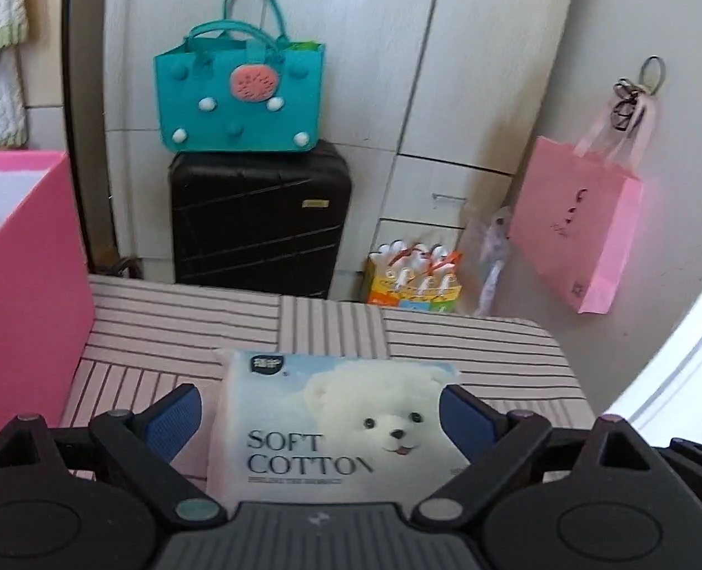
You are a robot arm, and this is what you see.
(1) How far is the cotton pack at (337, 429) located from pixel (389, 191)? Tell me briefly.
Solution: Roughly 89.4 cm in a straight line.
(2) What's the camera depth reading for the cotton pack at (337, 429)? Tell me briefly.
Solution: Approximately 18.8 cm.
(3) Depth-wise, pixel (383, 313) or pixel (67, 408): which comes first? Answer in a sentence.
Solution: It's pixel (67, 408).
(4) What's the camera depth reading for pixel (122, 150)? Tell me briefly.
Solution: Roughly 82.8 cm from the viewpoint.
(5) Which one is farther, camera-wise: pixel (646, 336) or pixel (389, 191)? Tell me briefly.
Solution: Pixel (389, 191).
